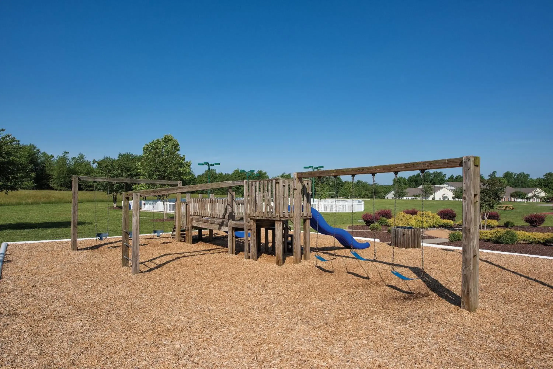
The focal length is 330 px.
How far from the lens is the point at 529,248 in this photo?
12367 mm

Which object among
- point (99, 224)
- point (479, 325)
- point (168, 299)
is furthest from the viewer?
point (99, 224)

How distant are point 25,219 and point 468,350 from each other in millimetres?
26330

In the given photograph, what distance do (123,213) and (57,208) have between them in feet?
87.6

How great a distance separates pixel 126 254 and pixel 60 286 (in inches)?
78.5

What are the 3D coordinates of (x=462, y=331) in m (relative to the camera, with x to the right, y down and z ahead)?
(2.86, 2.26, 5.08)

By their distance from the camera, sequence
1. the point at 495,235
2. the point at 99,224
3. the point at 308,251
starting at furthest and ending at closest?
the point at 99,224
the point at 495,235
the point at 308,251

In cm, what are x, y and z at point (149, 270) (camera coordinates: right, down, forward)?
(-344, 234, 895)

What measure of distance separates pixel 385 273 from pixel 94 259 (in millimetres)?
8714

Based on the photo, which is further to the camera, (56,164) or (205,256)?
(56,164)

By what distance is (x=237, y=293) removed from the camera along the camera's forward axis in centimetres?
696

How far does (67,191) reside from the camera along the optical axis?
58.0m

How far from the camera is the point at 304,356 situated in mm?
4297

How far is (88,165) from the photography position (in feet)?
254

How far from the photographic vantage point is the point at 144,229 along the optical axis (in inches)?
717

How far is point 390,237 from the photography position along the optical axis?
50.8 feet

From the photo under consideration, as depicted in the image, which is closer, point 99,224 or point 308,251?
point 308,251

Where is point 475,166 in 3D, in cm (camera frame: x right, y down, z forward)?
(358, -32, 595)

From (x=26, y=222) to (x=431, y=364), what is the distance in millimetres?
23658

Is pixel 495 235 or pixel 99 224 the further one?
pixel 99 224

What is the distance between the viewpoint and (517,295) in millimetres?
6762

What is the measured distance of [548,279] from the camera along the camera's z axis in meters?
7.99

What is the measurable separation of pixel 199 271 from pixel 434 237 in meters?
11.7
